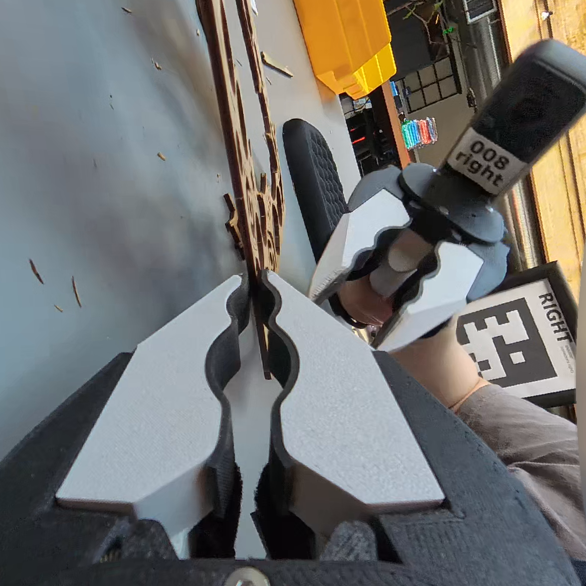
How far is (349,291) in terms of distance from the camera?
295mm

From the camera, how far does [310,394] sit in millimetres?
84

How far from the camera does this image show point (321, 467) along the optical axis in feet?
0.224

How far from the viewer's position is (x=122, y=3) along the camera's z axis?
0.167m

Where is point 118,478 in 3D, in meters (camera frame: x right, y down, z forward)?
(-0.030, 0.031, 0.064)

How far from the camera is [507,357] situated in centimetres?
78.9

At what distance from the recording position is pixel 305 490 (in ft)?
0.225

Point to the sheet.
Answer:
[246,122]

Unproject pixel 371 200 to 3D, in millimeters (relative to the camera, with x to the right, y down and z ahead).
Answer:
(43, -52, 237)

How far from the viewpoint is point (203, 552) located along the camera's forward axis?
12.9cm

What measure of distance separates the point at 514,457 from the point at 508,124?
0.273 meters

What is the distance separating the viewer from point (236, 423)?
0.172 metres

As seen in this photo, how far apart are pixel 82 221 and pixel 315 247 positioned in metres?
0.248
